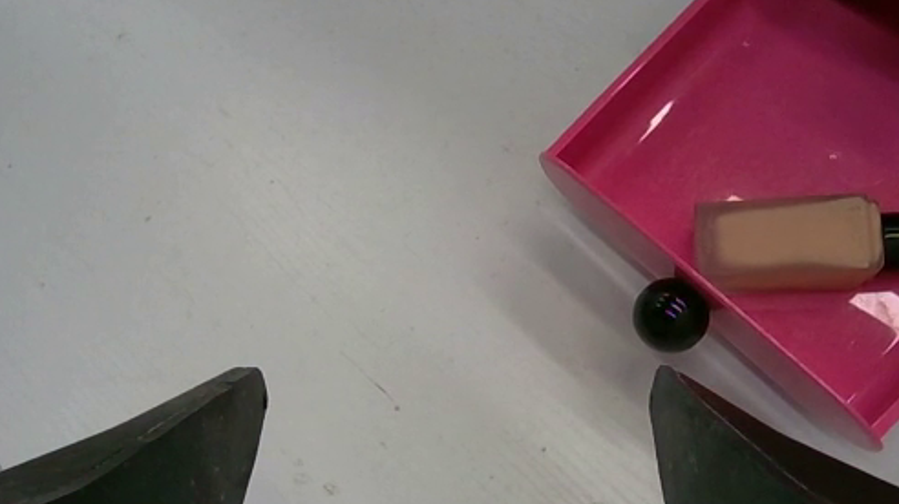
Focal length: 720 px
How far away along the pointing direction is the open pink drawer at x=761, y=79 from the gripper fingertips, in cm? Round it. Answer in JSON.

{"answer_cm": 20}

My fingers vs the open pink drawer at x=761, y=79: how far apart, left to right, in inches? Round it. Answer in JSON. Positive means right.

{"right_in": 5}

